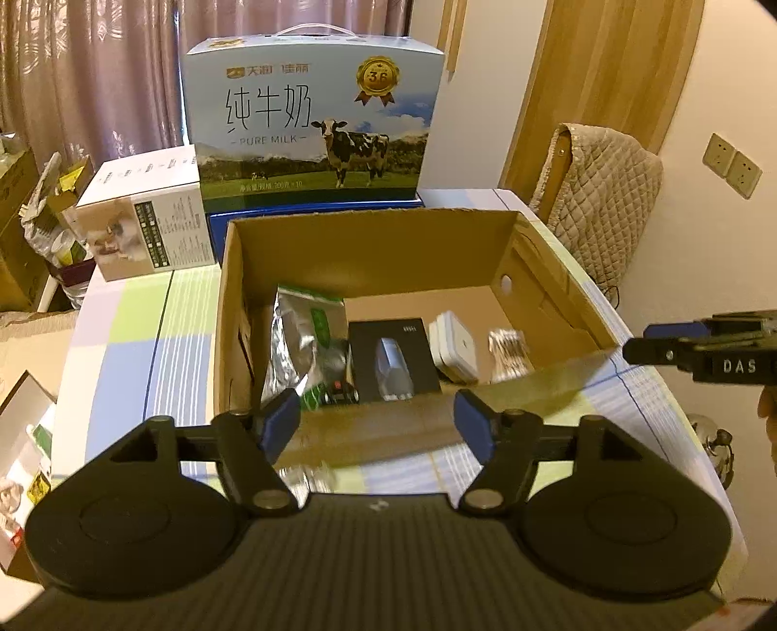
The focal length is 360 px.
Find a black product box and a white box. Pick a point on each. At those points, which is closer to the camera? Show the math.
Black product box: pixel (392, 364), depth ≈ 33.3 cm
White box: pixel (139, 215), depth ≈ 37.3 cm
Depths: 33.3 < 37.3
Answer: black product box
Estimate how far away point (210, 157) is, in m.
0.349
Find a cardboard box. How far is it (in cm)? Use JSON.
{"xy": [292, 119], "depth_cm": 34.5}
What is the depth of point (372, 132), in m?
0.381
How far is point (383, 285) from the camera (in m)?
0.454
